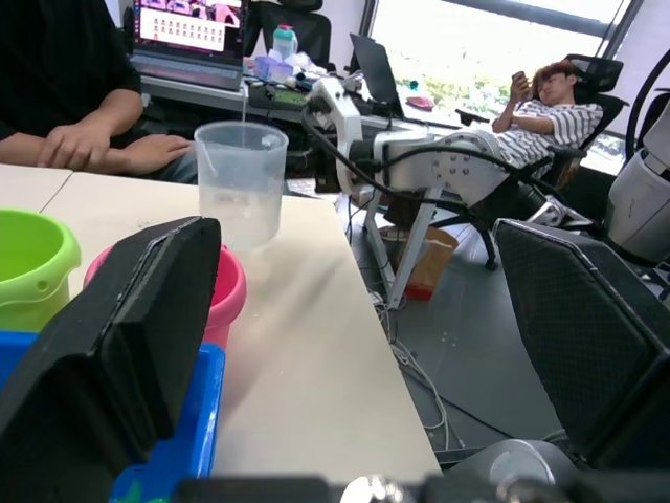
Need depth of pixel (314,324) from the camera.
about 439 millimetres
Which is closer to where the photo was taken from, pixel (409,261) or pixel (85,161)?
pixel (85,161)
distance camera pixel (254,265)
about 498 millimetres
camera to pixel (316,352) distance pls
about 405 millimetres
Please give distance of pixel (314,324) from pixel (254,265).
about 113 millimetres
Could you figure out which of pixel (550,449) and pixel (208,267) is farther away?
pixel (550,449)
